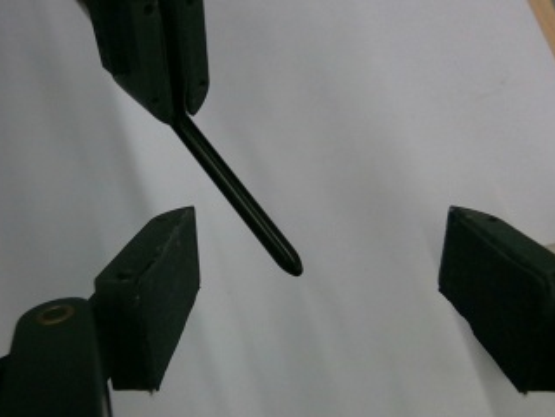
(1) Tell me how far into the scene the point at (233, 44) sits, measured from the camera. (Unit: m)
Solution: Approximately 0.239 m.
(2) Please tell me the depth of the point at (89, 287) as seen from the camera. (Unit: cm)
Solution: Its depth is about 17.4 cm.
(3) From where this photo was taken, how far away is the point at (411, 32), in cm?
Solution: The depth is 30.5 cm.
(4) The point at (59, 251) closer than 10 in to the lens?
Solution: yep
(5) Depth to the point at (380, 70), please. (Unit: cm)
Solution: I'd estimate 28.0 cm.
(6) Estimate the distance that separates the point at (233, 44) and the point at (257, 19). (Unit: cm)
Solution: It's about 2.9 cm.
